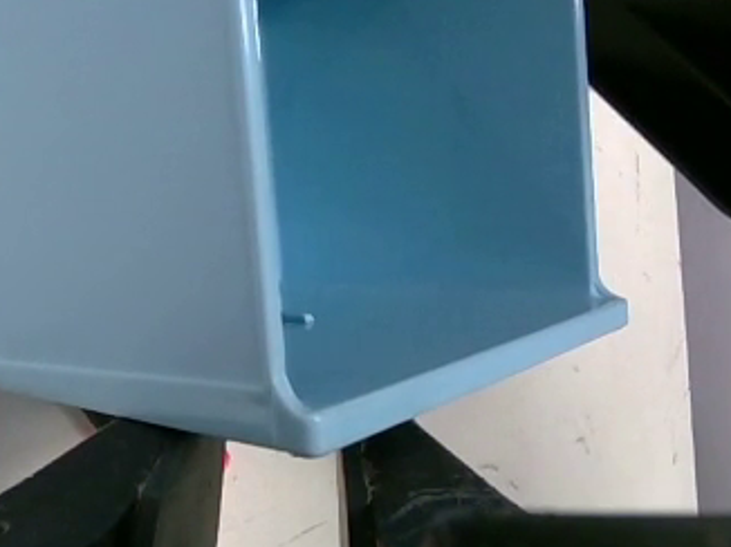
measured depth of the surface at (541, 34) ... 0.141 m
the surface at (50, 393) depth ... 0.115 m
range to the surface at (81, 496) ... 0.082 m
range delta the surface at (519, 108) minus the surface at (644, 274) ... -0.380 m
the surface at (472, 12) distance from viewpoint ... 0.148 m
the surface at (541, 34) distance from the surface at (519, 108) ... 0.012 m
